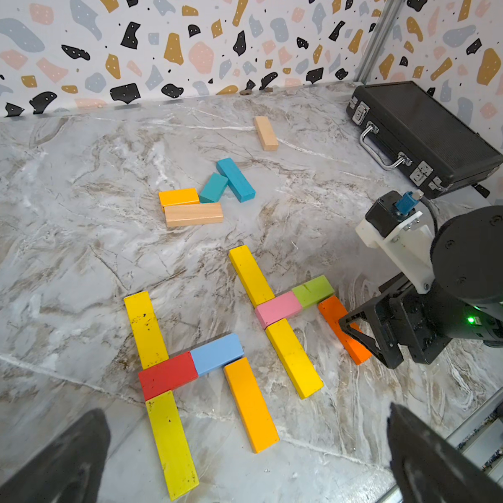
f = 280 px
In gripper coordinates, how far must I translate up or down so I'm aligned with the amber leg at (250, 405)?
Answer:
It's 188 mm down in the gripper's frame.
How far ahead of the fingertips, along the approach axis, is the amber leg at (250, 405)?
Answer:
151 mm more.
